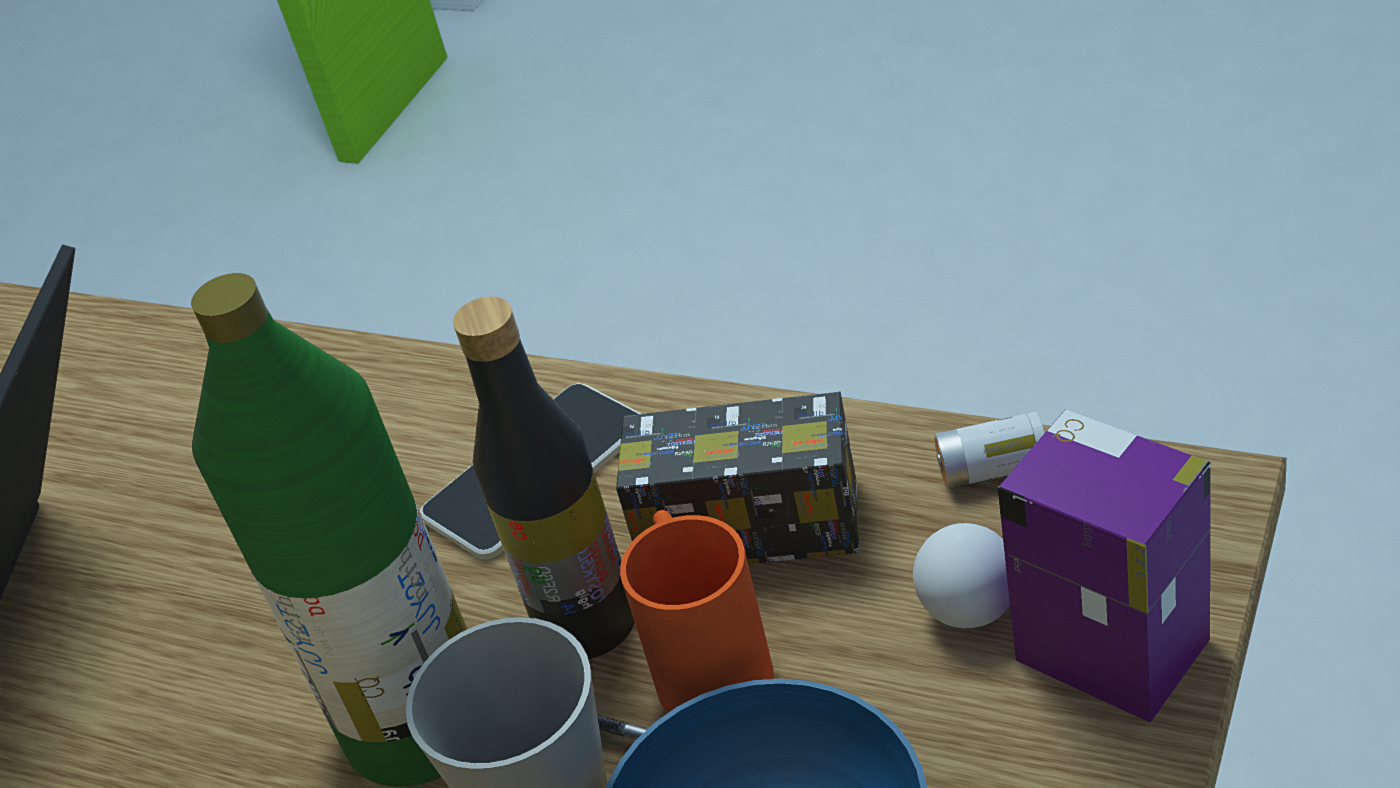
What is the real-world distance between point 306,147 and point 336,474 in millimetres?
2078

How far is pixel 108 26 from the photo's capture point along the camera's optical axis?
10.708ft

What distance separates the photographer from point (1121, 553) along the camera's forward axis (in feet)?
2.814

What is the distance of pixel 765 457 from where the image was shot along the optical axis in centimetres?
102.0

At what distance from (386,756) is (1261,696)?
3.492 feet

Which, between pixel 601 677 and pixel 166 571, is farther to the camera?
pixel 166 571

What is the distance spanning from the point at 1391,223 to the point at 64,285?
5.549ft

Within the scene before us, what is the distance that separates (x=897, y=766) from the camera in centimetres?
89.1

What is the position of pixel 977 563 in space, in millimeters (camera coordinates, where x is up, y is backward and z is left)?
(-89, -962, -146)

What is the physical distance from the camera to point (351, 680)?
3.046ft

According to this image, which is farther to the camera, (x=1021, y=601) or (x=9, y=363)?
(x=9, y=363)

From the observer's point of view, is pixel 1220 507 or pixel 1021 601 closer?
pixel 1021 601

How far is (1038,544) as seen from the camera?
896 millimetres

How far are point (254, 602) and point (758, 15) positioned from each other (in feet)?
6.369

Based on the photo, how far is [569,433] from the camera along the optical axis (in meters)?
0.950

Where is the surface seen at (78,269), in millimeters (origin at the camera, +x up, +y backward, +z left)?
(184, -2695, 919)

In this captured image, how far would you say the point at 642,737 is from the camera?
911 mm
